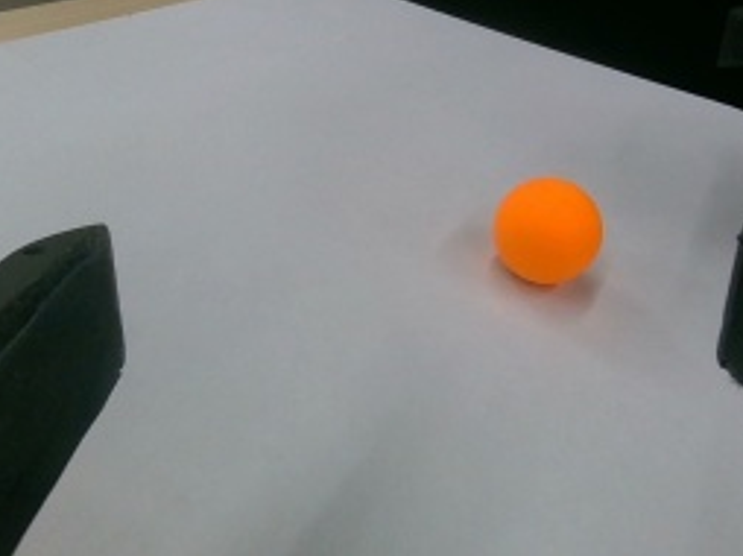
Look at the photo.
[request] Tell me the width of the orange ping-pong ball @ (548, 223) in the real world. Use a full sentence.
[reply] The real-world width of the orange ping-pong ball @ (548, 223) is close to 3.7 cm.
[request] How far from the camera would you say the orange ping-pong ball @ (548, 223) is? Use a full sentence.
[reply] The photo places the orange ping-pong ball @ (548, 223) at a depth of 22.5 cm.
